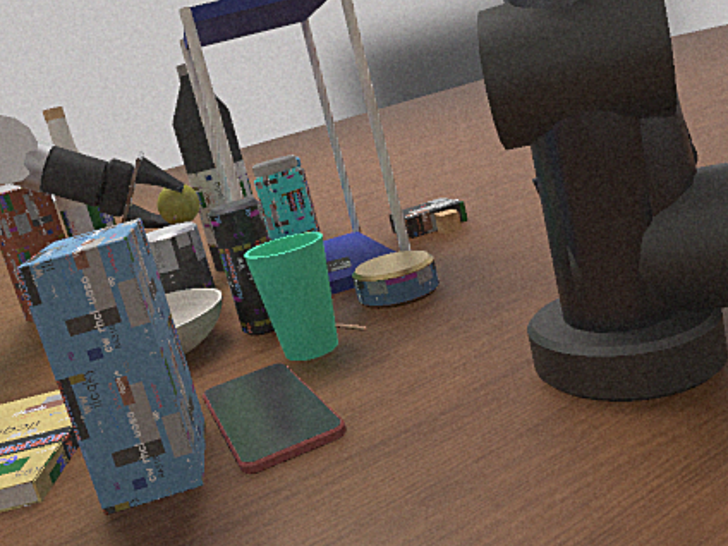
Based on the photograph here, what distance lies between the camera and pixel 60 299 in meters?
0.38

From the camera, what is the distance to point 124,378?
0.40 metres

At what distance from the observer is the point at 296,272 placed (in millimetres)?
565

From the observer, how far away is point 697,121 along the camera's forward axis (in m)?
1.29

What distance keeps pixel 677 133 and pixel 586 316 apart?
11.8 centimetres

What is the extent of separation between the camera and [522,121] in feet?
1.30

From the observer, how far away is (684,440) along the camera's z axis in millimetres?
366

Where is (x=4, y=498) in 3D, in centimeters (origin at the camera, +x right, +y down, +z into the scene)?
(-24.5, 15.4, 45.2)

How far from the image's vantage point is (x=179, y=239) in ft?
2.52

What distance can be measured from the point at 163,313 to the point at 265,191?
1.376ft

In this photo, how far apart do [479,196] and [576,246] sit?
2.293 ft

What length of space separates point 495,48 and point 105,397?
11.98 inches

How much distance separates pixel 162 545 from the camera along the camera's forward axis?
375 millimetres

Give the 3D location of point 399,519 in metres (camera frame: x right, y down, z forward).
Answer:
(0.017, 0.124, 0.353)

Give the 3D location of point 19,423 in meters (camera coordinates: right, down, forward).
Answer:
(-0.290, 0.127, 0.557)

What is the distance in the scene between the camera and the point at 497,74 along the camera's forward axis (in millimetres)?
384
